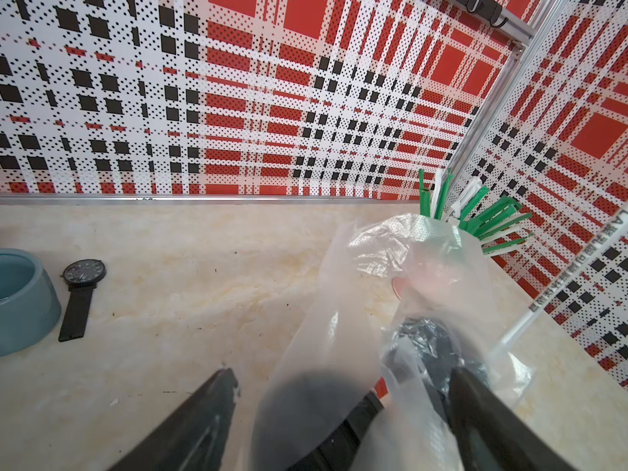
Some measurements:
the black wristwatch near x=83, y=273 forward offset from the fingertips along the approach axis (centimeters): 22.1
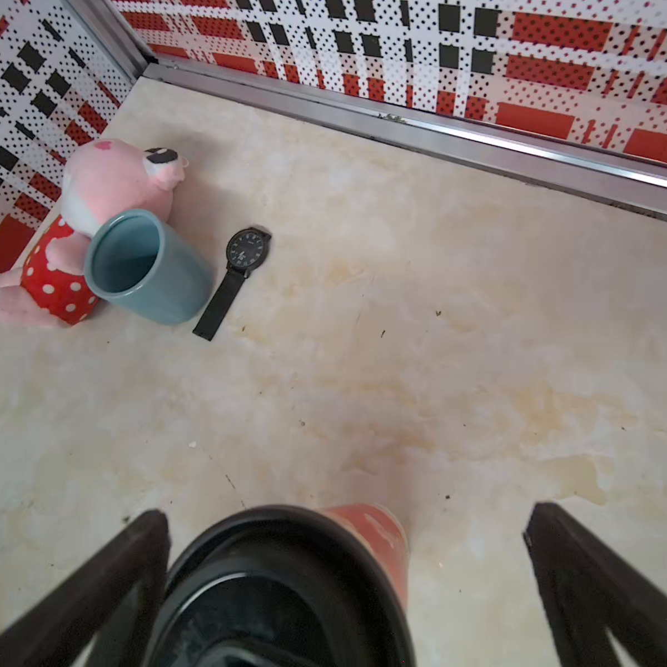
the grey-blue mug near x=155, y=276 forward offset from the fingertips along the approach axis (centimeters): 21.6
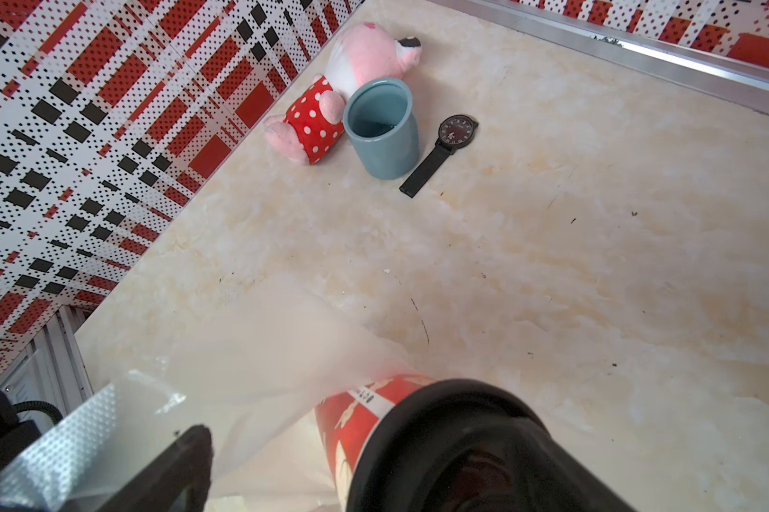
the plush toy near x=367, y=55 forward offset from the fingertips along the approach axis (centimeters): 34.9
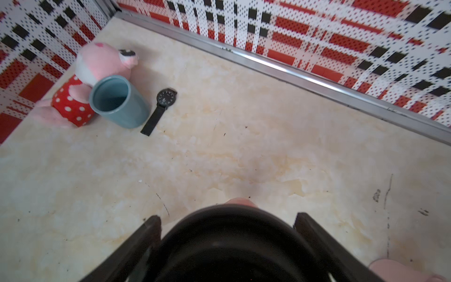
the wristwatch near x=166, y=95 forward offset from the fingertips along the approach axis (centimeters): 29.2
